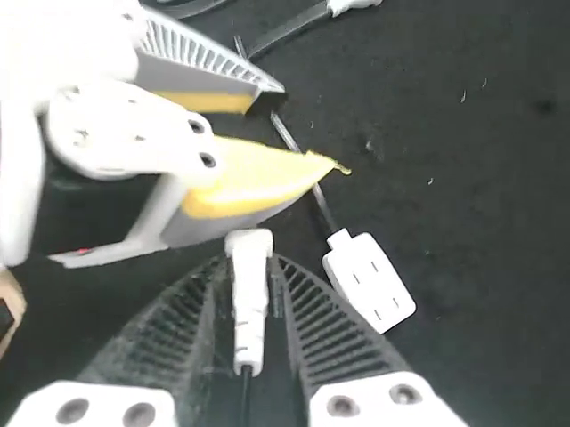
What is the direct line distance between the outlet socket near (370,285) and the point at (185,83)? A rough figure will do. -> 14 centimetres
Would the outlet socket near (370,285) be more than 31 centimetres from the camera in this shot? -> nope
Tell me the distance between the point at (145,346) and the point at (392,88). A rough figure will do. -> 23 centimetres
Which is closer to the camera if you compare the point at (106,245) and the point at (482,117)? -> the point at (106,245)
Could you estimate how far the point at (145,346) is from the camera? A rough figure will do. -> 9 centimetres
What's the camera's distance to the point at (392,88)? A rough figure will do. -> 26 centimetres
